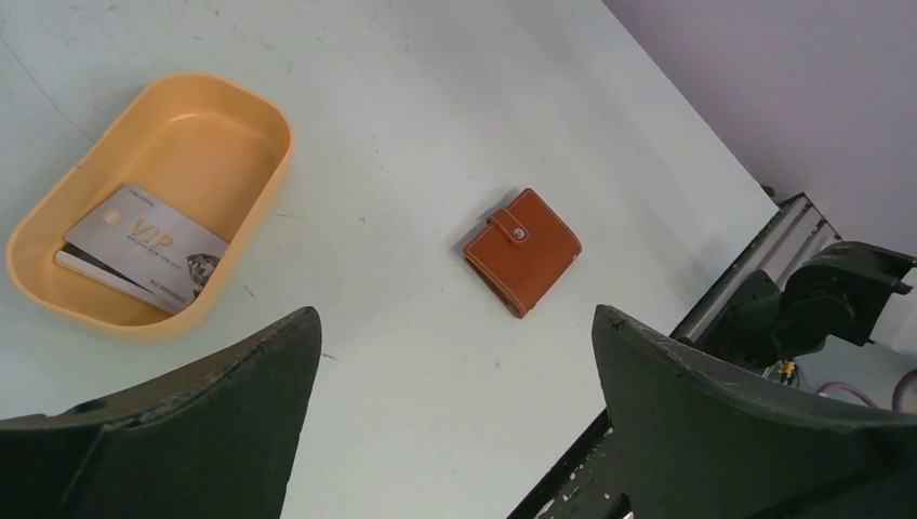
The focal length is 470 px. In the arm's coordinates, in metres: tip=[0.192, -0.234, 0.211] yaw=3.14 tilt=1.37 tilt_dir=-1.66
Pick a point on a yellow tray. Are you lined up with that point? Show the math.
Yellow tray: at (196, 143)
Spot straight below the gripper: (346, 413)
Offset right in the image ~ -0.136 m
Offset up in the image ~ 0.189 m
Image right, in the arm's axes = (cos(yaw), sin(yaw)) = (cos(3.14), sin(3.14)) = (-1.000, 0.002)
Image up, in the arm's axes = (-sin(yaw), cos(yaw)) = (-0.002, -1.000)
Move = offset right * image right + offset up * image up = -0.136 * (-1.000, 0.002) + 0.189 * (-0.002, -1.000) = (0.136, -0.189) m
Target = tip + move = (0.192, -0.234) + (0.136, -0.189) = (0.328, -0.423) m
Length of the move = sqrt(0.136**2 + (-0.189)**2) = 0.233 m
Lined up (within 0.02 m)? 0.233 >= 0.02, so no
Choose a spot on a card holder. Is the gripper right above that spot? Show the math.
Card holder: at (527, 248)
Spot straight below the gripper: (346, 413)
Offset right in the image ~ 0.140 m
Offset up in the image ~ 0.146 m
Image right, in the arm's axes = (cos(yaw), sin(yaw)) = (cos(3.14), sin(3.14)) = (-1.000, 0.002)
Image up, in the arm's axes = (-sin(yaw), cos(yaw)) = (-0.002, -1.000)
Move = offset right * image right + offset up * image up = 0.140 * (-1.000, 0.002) + 0.146 * (-0.002, -1.000) = (-0.140, -0.146) m
Target = tip + move = (0.192, -0.234) + (-0.140, -0.146) = (0.052, -0.380) m
Length of the move = sqrt((-0.140)**2 + (-0.146)**2) = 0.202 m
Lined up (within 0.02 m)? 0.202 >= 0.02, so no
